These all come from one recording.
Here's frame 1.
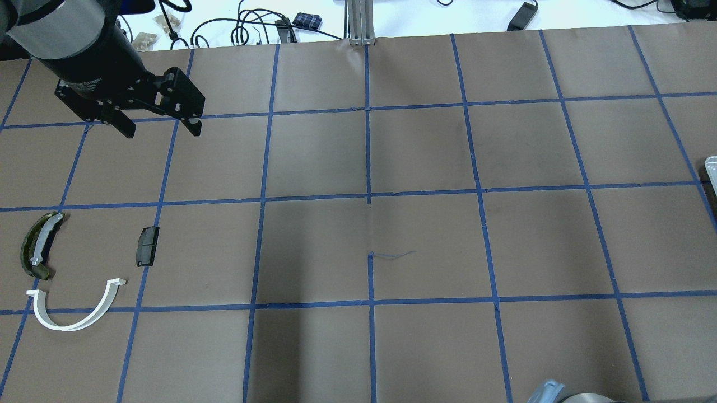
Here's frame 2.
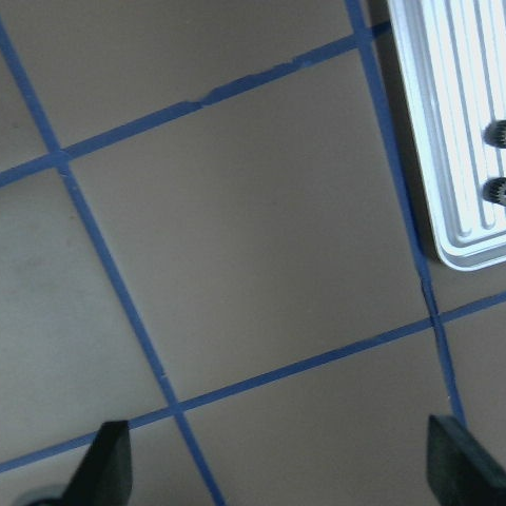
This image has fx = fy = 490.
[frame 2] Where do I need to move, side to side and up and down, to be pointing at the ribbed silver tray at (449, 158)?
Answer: 0.151m to the right / 0.106m up
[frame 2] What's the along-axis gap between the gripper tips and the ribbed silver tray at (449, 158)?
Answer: 0.234m
